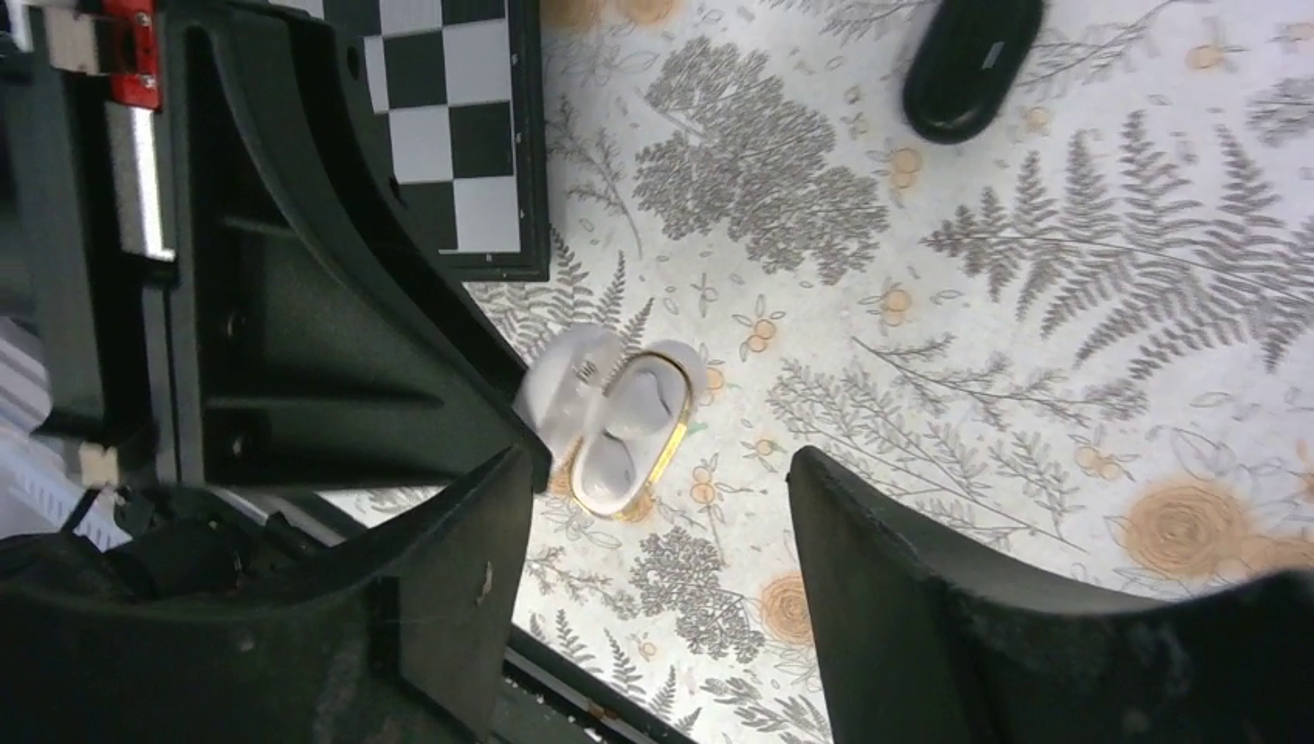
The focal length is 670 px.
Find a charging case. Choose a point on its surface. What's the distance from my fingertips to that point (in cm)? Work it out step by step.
Where the fingertips would meet: pixel (659, 462), depth ~ 14.9 cm
Charging case: pixel (605, 403), depth ~ 18.0 cm
Ahead = object depth - fingertip depth = 18.0 - 14.9 = 3.1 cm
Right of the fingertips ~ -1.5 cm
Down from the fingertips ~ -1.2 cm
Distance = sqrt(ahead**2 + right**2 + down**2) = sqrt(3.1**2 + (-1.5)**2 + (-1.2)**2) = 3.6 cm
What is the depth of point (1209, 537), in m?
0.278
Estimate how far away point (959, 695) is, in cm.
6.3
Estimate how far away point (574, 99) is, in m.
0.329
